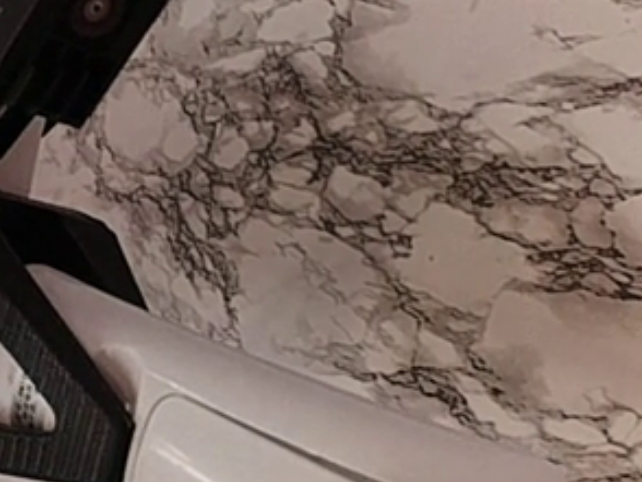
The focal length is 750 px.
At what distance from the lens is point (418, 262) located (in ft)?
1.061

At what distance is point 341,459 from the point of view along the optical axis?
0.115m

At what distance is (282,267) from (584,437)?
0.164m

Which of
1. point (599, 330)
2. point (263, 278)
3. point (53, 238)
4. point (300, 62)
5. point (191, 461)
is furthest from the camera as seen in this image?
point (300, 62)

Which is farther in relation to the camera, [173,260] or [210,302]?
[173,260]

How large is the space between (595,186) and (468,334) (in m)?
0.082

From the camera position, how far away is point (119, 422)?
0.438 feet

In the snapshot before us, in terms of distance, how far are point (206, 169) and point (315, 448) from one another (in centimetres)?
31.7

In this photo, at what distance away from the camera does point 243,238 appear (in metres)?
0.379

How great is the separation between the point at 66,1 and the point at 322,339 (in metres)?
0.200

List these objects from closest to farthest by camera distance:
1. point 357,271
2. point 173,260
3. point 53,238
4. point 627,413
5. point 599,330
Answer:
1. point 53,238
2. point 627,413
3. point 599,330
4. point 357,271
5. point 173,260

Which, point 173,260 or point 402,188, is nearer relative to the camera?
point 402,188

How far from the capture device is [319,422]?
0.121 metres

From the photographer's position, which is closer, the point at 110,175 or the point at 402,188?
the point at 402,188

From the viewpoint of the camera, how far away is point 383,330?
12.43 inches

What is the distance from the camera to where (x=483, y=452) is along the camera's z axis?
0.114 m

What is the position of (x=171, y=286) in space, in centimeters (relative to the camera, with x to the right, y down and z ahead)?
(-7.7, 2.4, 38.6)

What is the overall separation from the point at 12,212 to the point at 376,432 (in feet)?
0.376

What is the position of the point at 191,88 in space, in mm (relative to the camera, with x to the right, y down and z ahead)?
(-83, -95, 464)

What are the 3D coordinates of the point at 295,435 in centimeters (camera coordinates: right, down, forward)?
(-0.4, 3.2, 12.0)

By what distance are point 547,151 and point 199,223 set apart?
18.5cm

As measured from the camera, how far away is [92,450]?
0.134m

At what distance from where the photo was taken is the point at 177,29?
1.674 feet
